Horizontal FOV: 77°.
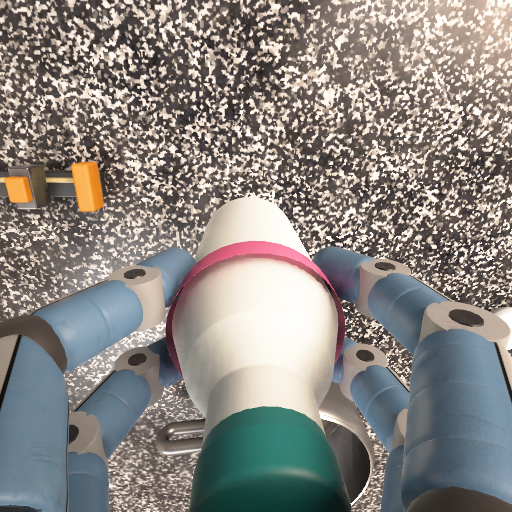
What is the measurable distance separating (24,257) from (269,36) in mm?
337

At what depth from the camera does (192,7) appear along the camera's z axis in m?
0.275

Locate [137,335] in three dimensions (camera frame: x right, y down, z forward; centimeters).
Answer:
(-14.5, 9.7, 39.0)

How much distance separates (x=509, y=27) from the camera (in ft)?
0.955

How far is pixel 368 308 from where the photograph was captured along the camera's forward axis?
104mm

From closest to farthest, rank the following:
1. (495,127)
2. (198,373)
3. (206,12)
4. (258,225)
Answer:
1. (198,373)
2. (258,225)
3. (206,12)
4. (495,127)

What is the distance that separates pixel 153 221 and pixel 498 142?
1.207ft

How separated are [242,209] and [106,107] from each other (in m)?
0.218

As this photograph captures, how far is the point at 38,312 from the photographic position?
0.080 metres

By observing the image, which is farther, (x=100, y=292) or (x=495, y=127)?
(x=495, y=127)

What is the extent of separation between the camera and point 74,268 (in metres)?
0.355

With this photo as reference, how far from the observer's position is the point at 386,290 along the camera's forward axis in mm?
96

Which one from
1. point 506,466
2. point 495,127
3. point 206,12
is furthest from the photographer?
point 495,127

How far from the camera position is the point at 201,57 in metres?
0.288

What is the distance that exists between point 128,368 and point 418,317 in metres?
0.097

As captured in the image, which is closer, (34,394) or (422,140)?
(34,394)

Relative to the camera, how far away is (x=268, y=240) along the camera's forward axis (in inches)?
4.72

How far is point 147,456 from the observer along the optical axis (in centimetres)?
46.4

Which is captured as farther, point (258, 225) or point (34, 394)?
point (258, 225)

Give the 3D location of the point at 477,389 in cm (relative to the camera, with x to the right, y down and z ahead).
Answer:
(3.8, 2.3, 5.4)

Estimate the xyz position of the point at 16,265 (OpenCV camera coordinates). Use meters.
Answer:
(-0.264, 0.010, 0.351)

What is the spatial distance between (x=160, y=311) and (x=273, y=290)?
3.8 centimetres

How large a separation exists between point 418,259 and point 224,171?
24.3cm
